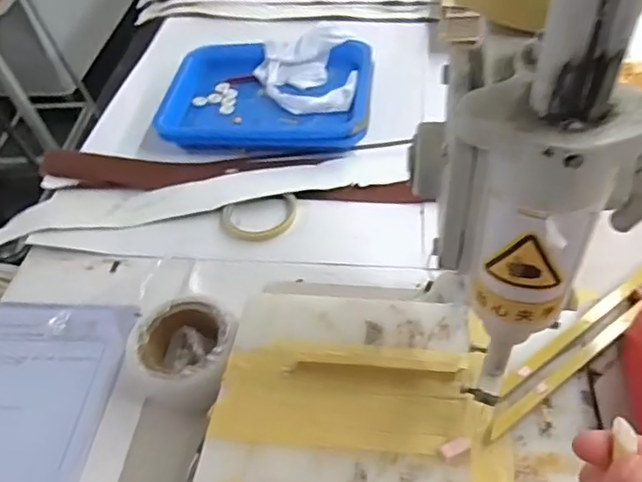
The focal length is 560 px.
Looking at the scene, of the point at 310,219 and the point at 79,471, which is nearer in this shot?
the point at 79,471

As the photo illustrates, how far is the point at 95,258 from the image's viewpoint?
65.1 centimetres

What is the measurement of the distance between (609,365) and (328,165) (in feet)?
1.29

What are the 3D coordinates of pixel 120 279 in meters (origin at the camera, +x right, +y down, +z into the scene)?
(-0.219, 0.043, 0.622)

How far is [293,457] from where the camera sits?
1.377 feet

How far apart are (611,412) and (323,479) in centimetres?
22.3

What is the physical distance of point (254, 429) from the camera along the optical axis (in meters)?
0.45

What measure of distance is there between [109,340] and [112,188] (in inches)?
8.63

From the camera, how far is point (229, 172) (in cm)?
72.2

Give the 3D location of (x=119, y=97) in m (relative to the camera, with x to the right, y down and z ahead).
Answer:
(-0.287, -0.204, 0.823)

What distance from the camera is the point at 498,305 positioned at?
309mm

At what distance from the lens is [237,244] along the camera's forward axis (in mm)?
644

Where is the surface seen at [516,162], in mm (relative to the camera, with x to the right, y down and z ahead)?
(84, -34, 240)

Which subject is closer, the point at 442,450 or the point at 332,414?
the point at 442,450

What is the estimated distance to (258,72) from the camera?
0.83 m

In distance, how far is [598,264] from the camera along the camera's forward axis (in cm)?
50.8

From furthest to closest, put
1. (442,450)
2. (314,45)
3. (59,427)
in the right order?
1. (314,45)
2. (59,427)
3. (442,450)

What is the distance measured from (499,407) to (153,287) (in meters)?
0.37

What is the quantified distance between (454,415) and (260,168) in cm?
40.9

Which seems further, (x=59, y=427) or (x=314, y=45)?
(x=314, y=45)

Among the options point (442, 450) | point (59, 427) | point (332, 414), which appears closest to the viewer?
point (442, 450)

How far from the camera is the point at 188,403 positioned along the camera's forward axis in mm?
496

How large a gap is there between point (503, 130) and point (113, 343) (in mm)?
460
